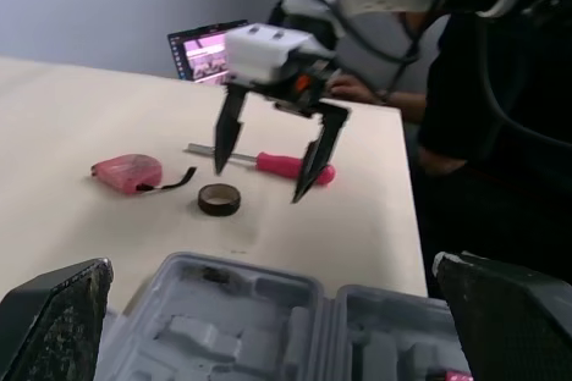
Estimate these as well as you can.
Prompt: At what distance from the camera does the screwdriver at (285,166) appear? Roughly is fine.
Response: Around 52 centimeters.

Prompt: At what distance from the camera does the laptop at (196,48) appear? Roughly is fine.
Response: Around 107 centimeters.

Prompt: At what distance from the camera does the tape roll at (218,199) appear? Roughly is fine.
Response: Around 47 centimeters.

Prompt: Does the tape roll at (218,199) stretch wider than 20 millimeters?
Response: Yes

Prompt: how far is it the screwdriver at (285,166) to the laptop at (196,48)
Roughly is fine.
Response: Straight line: 65 centimeters.

